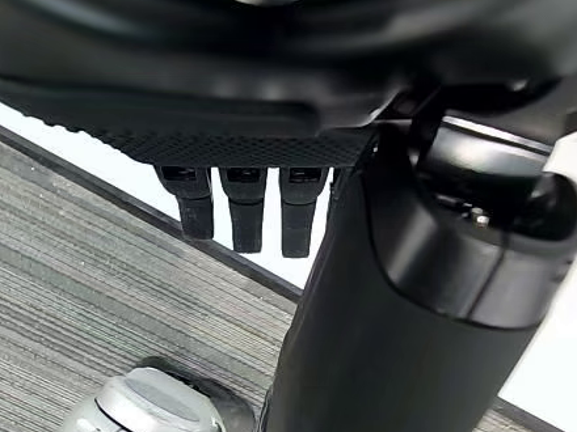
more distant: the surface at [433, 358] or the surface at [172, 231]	surface at [172, 231]
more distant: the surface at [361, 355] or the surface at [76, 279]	surface at [76, 279]
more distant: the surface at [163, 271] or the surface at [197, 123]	surface at [163, 271]
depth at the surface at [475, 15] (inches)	1.9
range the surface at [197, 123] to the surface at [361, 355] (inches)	1.9
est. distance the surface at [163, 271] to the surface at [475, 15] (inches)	24.3
